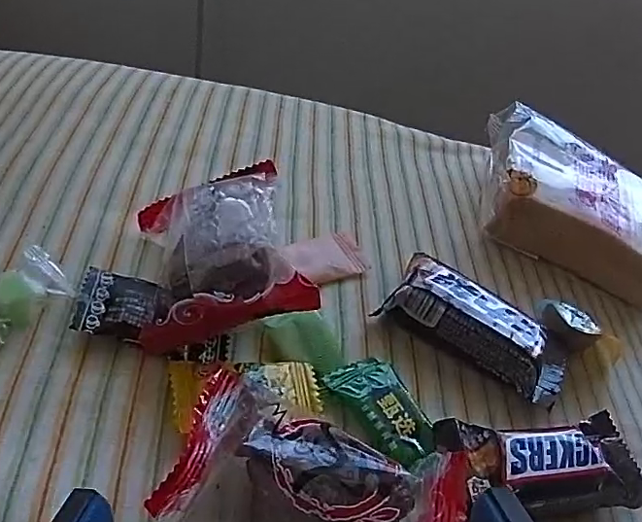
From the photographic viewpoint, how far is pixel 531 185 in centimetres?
26.8

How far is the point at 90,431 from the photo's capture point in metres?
0.156

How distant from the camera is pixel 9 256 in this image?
0.194 meters

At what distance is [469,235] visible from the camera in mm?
287

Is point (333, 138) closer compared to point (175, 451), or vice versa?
point (175, 451)

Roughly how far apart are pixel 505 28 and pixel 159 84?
0.475 metres

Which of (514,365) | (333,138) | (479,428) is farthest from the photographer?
(333,138)

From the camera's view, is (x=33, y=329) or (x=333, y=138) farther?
(x=333, y=138)

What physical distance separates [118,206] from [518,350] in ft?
0.533

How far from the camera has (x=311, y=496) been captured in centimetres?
13.4

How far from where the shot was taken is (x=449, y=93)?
68.6 cm

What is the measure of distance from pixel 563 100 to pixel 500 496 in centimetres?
70.6

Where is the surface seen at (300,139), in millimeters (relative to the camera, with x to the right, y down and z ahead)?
(-10, -62, 302)

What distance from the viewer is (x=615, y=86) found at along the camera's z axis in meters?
0.685

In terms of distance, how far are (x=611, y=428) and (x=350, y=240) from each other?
0.129 metres

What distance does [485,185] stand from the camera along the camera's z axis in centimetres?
30.2

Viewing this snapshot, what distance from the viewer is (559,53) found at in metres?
0.655

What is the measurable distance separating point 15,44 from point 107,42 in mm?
121

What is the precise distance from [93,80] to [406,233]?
18.1 centimetres

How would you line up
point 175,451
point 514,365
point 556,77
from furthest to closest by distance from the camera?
point 556,77
point 514,365
point 175,451

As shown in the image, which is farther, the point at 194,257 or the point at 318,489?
the point at 194,257

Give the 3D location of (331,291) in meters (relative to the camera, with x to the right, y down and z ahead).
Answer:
(0.004, 0.011, 0.229)

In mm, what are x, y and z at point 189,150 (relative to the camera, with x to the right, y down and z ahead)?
(-60, -52, 269)
